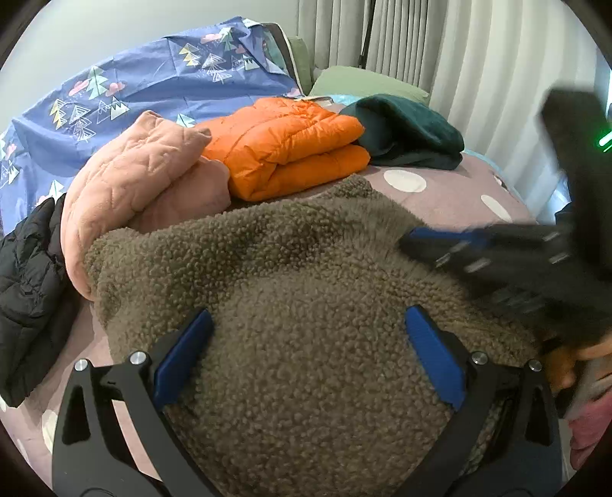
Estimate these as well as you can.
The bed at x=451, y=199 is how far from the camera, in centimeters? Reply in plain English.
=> The bed at x=451, y=199 is at a depth of 29.9 centimeters.
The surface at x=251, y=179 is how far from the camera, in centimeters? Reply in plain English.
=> Along the camera's viewing axis, the surface at x=251, y=179 is 25.5 centimeters out.
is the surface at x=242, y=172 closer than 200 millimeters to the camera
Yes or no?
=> No
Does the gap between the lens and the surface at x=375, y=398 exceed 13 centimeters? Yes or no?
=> No
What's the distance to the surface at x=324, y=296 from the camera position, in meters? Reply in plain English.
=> The distance from the camera to the surface at x=324, y=296 is 0.139 meters.
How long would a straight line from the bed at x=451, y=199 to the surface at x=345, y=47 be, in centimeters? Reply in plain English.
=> The segment joining the bed at x=451, y=199 and the surface at x=345, y=47 has a length of 116.5 centimeters.
